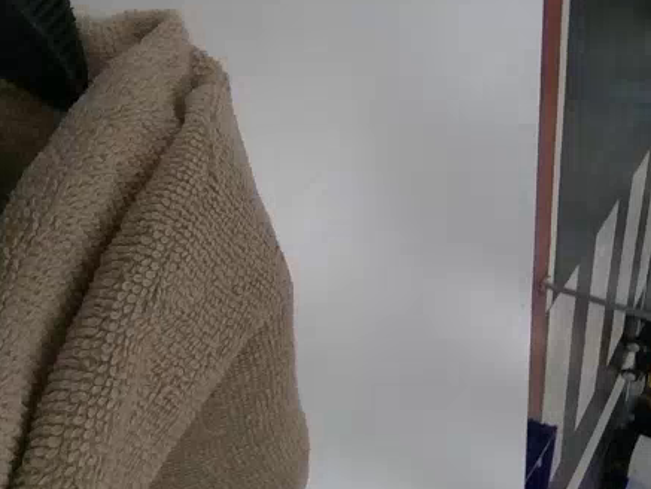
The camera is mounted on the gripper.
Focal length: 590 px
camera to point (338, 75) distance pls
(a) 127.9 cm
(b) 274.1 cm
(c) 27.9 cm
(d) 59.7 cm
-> (c) 27.9 cm
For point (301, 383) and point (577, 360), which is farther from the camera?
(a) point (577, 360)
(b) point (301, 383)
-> (a) point (577, 360)
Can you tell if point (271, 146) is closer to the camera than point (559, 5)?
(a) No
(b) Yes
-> (b) Yes
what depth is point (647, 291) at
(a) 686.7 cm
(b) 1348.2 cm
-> (a) 686.7 cm
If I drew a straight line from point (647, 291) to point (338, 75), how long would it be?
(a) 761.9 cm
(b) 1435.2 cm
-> (a) 761.9 cm
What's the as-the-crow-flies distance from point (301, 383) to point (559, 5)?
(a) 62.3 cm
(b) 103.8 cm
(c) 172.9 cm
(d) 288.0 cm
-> (d) 288.0 cm
